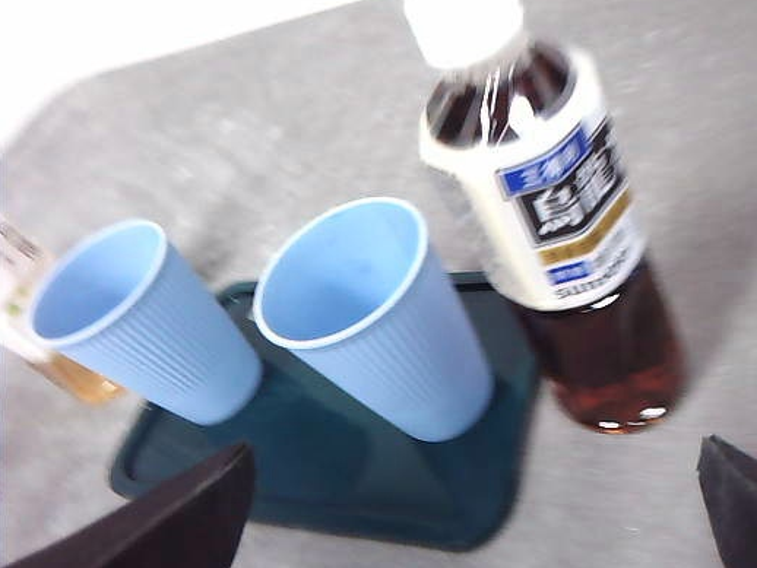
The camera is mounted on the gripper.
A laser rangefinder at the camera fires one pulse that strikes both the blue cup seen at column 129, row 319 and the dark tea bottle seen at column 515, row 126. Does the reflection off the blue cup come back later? Yes.
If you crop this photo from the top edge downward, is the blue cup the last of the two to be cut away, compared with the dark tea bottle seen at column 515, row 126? Yes.
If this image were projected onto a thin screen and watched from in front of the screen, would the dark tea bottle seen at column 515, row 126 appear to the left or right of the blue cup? Right.
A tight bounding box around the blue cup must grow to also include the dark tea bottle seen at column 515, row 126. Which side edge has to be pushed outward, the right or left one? Right.
